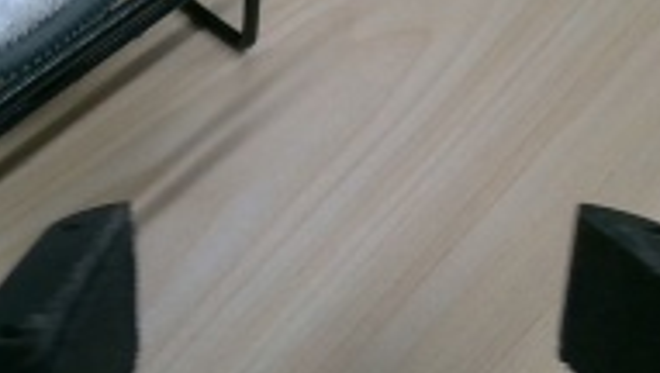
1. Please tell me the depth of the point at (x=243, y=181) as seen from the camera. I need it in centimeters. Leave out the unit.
18.8
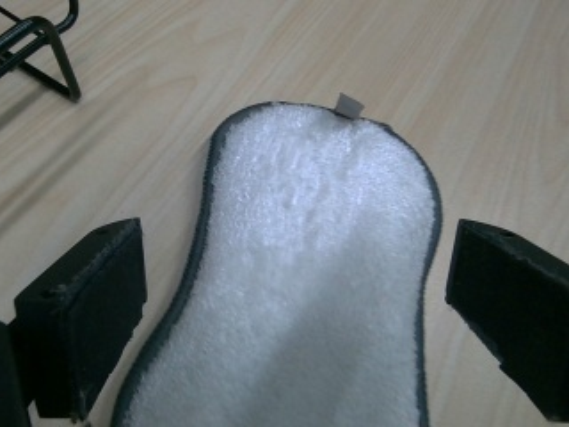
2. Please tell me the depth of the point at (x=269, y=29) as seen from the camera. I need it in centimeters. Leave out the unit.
20.4
